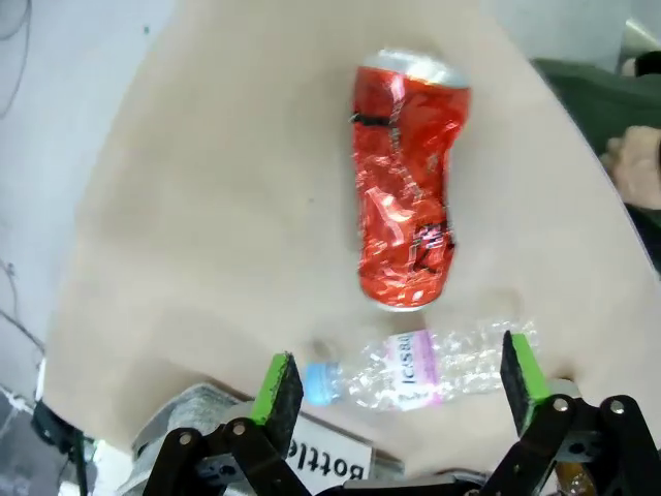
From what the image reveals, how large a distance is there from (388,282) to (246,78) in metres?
0.132

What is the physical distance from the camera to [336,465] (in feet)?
1.045

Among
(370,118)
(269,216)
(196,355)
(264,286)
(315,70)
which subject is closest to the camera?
(370,118)

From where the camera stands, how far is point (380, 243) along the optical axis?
186 mm

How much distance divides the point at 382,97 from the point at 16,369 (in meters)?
2.739

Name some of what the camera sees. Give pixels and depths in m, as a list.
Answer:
- blue cap (321, 383): 0.254 m

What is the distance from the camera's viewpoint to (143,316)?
0.887ft

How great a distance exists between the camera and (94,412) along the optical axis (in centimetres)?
36.1

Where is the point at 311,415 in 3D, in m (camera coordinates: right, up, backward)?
(-0.019, -0.154, -0.334)

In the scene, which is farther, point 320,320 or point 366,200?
point 320,320

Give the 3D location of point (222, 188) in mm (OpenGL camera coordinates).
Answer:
(-64, 39, -214)

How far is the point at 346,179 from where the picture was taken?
210mm

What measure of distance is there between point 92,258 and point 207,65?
0.167 metres

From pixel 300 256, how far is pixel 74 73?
1.190 m

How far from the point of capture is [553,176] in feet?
0.673

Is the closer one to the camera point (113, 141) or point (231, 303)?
point (113, 141)

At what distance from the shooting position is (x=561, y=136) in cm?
19.2

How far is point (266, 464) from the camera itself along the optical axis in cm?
8.0
